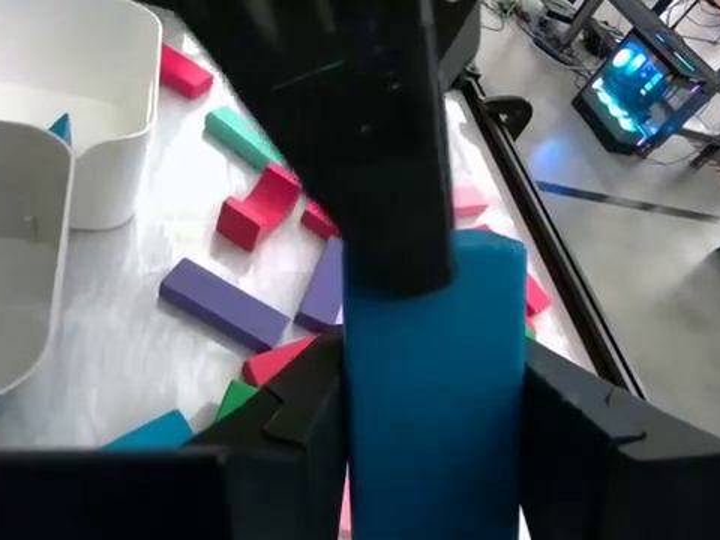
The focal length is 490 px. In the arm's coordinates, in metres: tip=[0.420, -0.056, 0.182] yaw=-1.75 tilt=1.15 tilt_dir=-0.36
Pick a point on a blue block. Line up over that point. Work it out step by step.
Blue block: pixel (434, 360)
Spot straight below the gripper: (410, 353)
Offset right in the picture ≈ -0.007 m, after correcting for the viewing angle (in raw pixels, the point is right of the landing spot)
Offset up in the picture ≈ -0.017 m
Picture right, in the arm's axes = (cos(yaw), sin(yaw)) = (cos(-1.75), sin(-1.75)) = (-0.178, -0.984)
Picture up, in the arm's axes = (-sin(yaw), cos(yaw)) = (0.984, -0.178)
Move = offset right · picture right + offset up · picture up = -0.007 · (-0.178, -0.984) + (-0.017) · (0.984, -0.178) = (-0.015, 0.010) m
Goal = tip + move = (0.420, -0.056) + (-0.015, 0.010) = (0.405, -0.046) m
Length of the move = √((-0.015)² + 0.010²) = 0.018 m
Lined up before the move (within 0.02 m)? 0.018 < 0.02, so yes
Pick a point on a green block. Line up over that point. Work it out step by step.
Green block: pixel (231, 128)
Spot straight below the gripper: (410, 353)
Offset right in the picture ≈ -0.065 m
Offset up in the picture ≈ 0.286 m
Picture right, in the arm's axes = (cos(yaw), sin(yaw)) = (cos(-1.75), sin(-1.75)) = (-0.178, -0.984)
Picture up, in the arm's axes = (-sin(yaw), cos(yaw)) = (0.984, -0.178)
Move = offset right · picture right + offset up · picture up = -0.065 · (-0.178, -0.984) + 0.286 · (0.984, -0.178) = (0.293, 0.013) m
Goal = tip + move = (0.420, -0.056) + (0.293, 0.013) = (0.713, -0.043) m
Length of the move = √(0.293² + 0.013²) = 0.293 m
Lined up before the move (within 0.02 m)? 0.293 ≥ 0.02, so no
